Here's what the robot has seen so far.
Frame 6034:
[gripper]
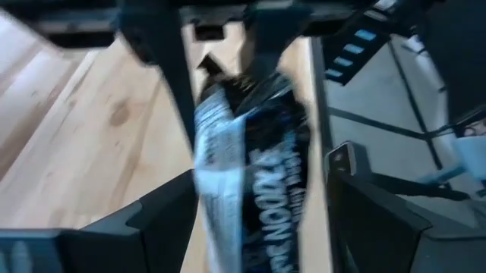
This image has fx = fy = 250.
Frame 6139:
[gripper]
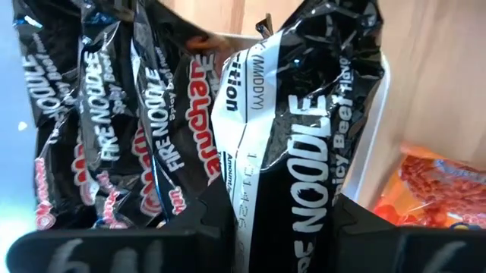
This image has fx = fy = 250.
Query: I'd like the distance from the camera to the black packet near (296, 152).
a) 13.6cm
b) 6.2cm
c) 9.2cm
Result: b
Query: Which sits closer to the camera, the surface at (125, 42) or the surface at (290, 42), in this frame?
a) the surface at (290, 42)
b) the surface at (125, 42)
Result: a
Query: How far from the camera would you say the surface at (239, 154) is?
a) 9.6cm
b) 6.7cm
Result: b
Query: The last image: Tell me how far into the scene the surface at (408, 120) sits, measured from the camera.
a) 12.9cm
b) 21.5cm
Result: b
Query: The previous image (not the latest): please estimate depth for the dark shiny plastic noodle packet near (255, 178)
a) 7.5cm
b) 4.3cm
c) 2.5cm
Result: a
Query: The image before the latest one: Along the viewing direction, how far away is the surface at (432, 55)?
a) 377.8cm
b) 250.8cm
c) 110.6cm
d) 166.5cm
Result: b
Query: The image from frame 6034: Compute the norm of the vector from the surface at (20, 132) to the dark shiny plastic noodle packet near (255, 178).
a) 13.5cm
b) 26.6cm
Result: b
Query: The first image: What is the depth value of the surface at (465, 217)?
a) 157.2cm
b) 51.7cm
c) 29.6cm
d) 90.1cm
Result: b
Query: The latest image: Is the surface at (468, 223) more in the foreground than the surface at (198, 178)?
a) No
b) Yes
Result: a
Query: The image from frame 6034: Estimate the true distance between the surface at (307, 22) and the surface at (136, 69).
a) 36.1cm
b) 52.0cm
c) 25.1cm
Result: c
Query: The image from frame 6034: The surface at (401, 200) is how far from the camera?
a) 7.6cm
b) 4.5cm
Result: a
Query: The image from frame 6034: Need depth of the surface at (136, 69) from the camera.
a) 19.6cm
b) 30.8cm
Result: b
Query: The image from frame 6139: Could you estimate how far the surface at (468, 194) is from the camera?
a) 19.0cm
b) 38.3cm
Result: a
